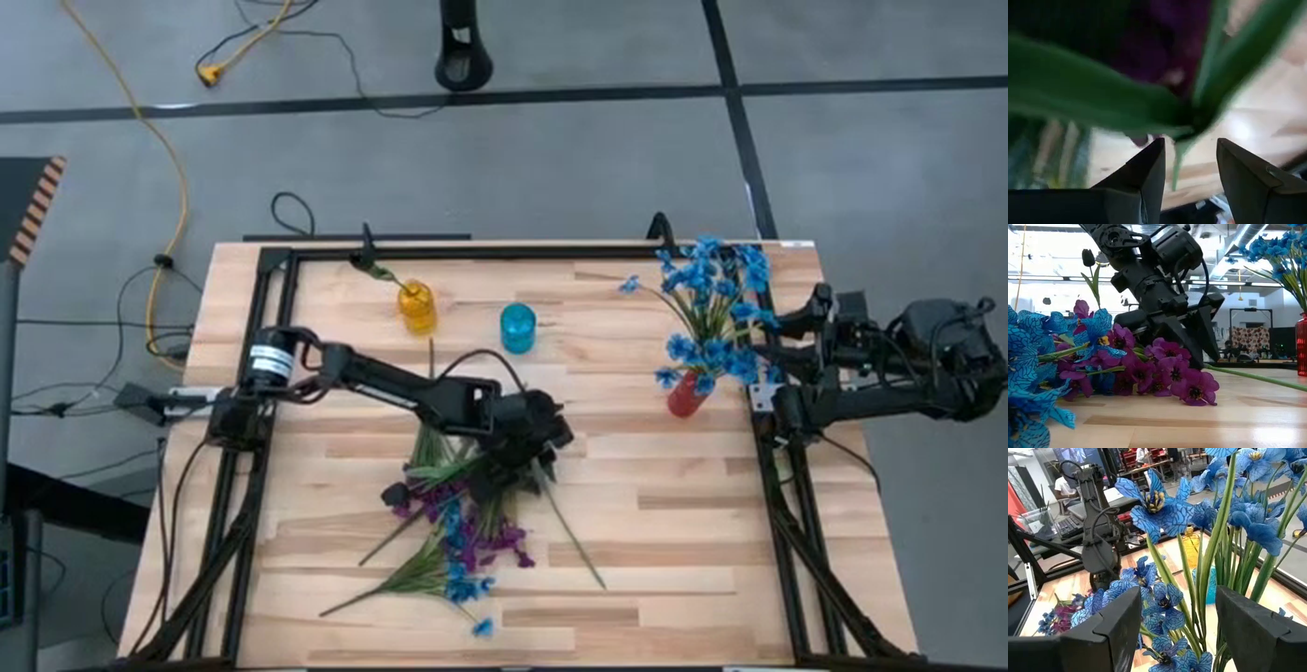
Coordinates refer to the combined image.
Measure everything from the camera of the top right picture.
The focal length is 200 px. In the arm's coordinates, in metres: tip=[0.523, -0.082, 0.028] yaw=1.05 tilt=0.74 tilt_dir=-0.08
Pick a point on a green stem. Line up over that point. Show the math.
Green stem: at (1177, 164)
Spot straight below the gripper: (1183, 131)
Gap right in the image ≈ 0.001 m
Gap up in the image ≈ -0.090 m
Image right, in the arm's axes = (cos(yaw), sin(yaw)) = (cos(1.05), sin(1.05)) = (0.498, 0.867)
Image up, in the arm's axes = (-sin(yaw), cos(yaw)) = (-0.867, 0.498)
Move = gap right × image right + gap up × image up = 0.001 × (0.498, 0.867) + (-0.090) × (-0.867, 0.498) = (0.079, -0.044) m
Target = tip + move = (0.523, -0.082) + (0.079, -0.044) = (0.602, -0.126) m
Length of the move = √(0.079² + (-0.044)²) = 0.090 m
Already lined up (within 0.02 m)? 0.090 ≥ 0.02, so no
